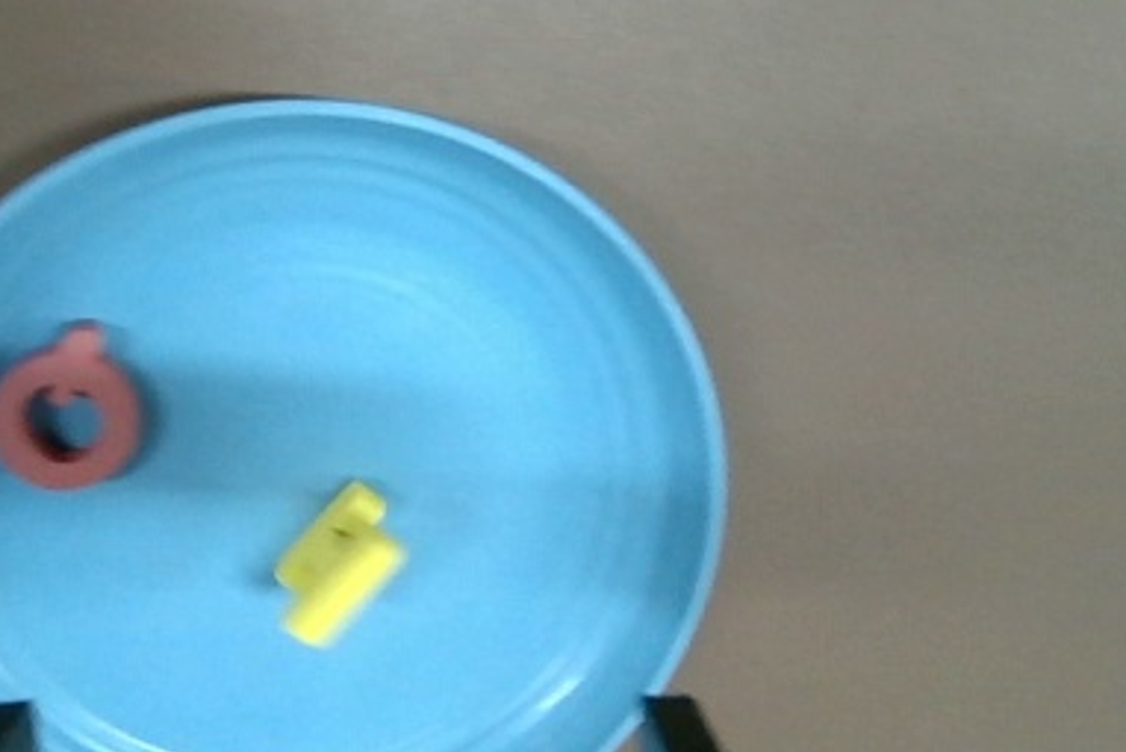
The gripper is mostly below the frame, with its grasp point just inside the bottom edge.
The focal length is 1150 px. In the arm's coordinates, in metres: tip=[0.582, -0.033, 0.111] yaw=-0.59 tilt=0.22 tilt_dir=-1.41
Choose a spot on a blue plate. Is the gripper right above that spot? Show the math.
Blue plate: at (340, 290)
Spot straight below the gripper: (295, 442)
Gap right in the picture ~ 0.011 m
Gap up in the picture ~ 0.036 m
Picture right, in the arm's axes = (cos(yaw), sin(yaw)) = (cos(-0.59), sin(-0.59)) = (0.831, -0.556)
Picture up, in the arm's axes = (-sin(yaw), cos(yaw)) = (0.556, 0.831)
Move = gap right * picture right + gap up * picture up = 0.011 * (0.831, -0.556) + 0.036 * (0.556, 0.831) = (0.029, 0.024) m
Goal = tip + move = (0.582, -0.033) + (0.029, 0.024) = (0.611, -0.009) m
Distance to move = sqrt(0.029**2 + 0.024**2) = 0.038 m
Lined up (within 0.02 m)? 0.038 >= 0.02, so no
